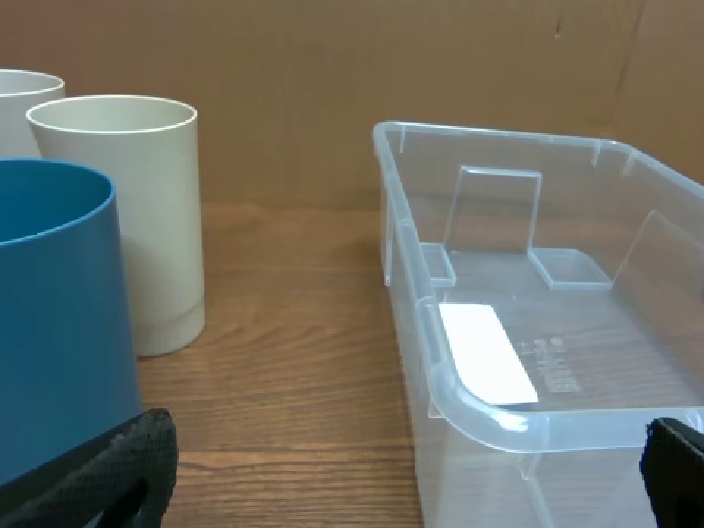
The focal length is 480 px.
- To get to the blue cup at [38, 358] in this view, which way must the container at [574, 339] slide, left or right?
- left
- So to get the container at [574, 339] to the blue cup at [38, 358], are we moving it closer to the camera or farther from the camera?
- closer
